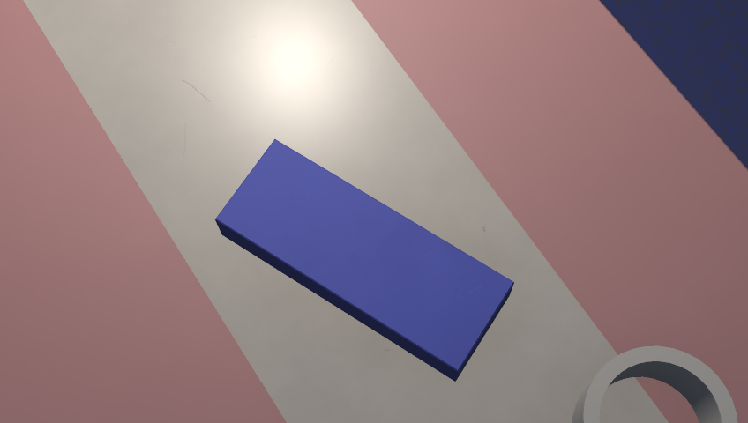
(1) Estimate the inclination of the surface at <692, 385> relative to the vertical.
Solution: 0°.
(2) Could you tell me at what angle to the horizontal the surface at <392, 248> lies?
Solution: 0°.
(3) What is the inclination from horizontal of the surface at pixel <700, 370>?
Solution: 0°.
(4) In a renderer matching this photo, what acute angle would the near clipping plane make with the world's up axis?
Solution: 69°.
